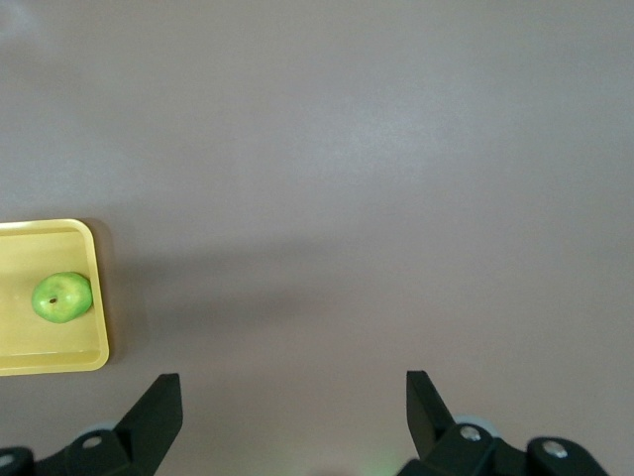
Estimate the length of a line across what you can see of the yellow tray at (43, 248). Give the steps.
Real size ≈ 26.6 cm
Edge pixels: (46, 220), (55, 371)
Size in pixels = √((55 - 46)² + (371 - 220)²) = 151 px
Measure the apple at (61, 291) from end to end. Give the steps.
Real size ≈ 8.2 cm
Edge pixels: (61, 272), (61, 322)
Size in pixels = 322 - 272 = 50 px
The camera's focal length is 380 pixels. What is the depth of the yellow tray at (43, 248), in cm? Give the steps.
Distance from the camera = focal length × real size / size in pixels = 380 × 26.6 / 151 = 66.9 cm
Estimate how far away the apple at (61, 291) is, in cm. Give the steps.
Distance from the camera = focal length × real size / size in pixels = 380 × 8.2 / 50 = 62.3 cm
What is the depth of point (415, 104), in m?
0.610
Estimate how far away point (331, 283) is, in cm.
65.7
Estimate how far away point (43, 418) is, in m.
0.706
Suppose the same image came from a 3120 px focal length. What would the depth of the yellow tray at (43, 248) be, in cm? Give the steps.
Distance from the camera = focal length × real size / size in pixels = 3120 × 26.6 / 151 = 549.6 cm
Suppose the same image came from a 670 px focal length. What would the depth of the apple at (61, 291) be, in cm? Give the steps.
Distance from the camera = focal length × real size / size in pixels = 670 × 8.2 / 50 = 109.9 cm
